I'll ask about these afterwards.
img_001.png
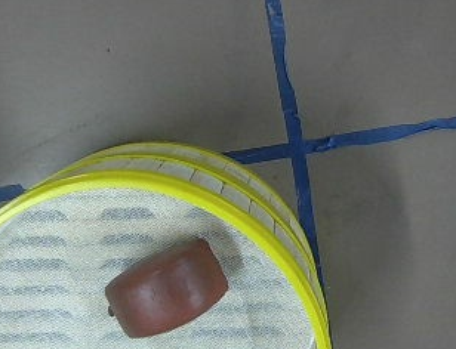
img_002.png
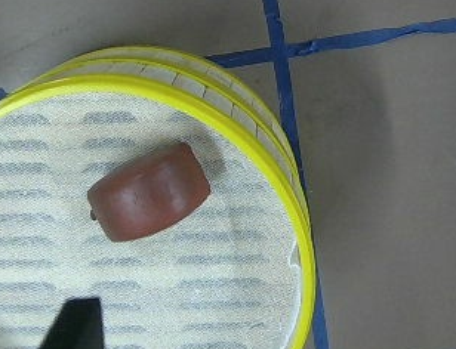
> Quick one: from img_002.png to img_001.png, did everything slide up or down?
Down
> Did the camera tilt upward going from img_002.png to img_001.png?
Yes
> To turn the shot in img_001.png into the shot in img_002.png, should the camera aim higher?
No
